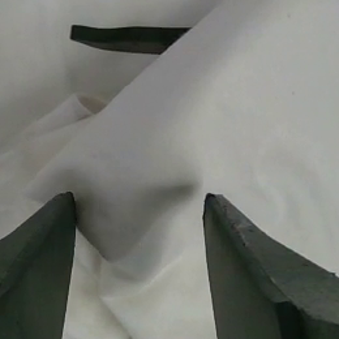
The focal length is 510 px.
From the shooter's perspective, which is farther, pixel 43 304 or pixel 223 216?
pixel 223 216

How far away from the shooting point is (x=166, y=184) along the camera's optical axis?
16.5 centimetres

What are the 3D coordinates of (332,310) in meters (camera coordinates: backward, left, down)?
(-0.070, -0.022, 0.019)

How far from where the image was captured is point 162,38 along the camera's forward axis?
0.672 ft

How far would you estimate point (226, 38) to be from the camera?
182mm

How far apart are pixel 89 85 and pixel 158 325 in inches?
3.80

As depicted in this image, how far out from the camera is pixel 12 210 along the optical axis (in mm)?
176

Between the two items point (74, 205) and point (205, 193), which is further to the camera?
point (205, 193)

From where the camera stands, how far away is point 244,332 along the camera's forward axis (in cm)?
9.6

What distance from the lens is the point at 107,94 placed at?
205 millimetres

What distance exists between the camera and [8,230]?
0.581 feet

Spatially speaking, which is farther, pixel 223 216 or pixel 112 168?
pixel 112 168

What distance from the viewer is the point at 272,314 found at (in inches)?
2.95

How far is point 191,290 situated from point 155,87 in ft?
0.259

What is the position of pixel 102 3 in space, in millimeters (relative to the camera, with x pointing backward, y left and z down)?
(-191, 26, -63)

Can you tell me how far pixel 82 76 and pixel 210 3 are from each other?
60 mm

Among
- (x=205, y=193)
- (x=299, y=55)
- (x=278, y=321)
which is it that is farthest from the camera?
(x=299, y=55)

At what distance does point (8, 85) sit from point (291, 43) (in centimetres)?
10.8

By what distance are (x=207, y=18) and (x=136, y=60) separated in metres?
0.035

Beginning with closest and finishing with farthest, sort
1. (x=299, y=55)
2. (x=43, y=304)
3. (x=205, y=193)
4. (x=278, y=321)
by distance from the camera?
(x=278, y=321)
(x=43, y=304)
(x=205, y=193)
(x=299, y=55)

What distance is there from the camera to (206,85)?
0.570ft

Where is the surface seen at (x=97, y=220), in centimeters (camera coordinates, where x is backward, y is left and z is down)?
(-16.5, 2.3, 1.6)
